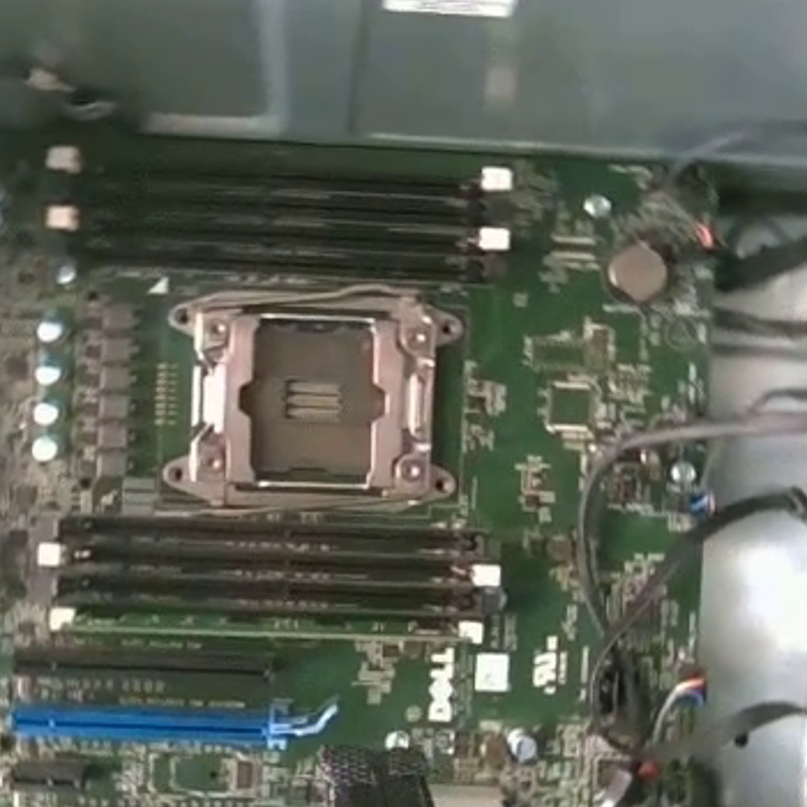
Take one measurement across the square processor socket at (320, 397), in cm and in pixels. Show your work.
True span ≈ 8.4 cm
Endpoints: (195, 393), (432, 401)
Span in pixels = √((432 - 195)² + (401 - 393)²) = 237 px
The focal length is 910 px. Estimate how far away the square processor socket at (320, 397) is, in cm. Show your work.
Depth = focal length × true span / span in pixels = 910 × 8.4 / 237 = 32.3 cm
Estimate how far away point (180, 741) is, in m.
0.326
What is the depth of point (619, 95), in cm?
27.2
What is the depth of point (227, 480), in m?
0.319
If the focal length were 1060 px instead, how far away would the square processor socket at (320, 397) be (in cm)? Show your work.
Depth = focal length × true span / span in pixels = 1060 × 8.4 / 237 = 37.6 cm
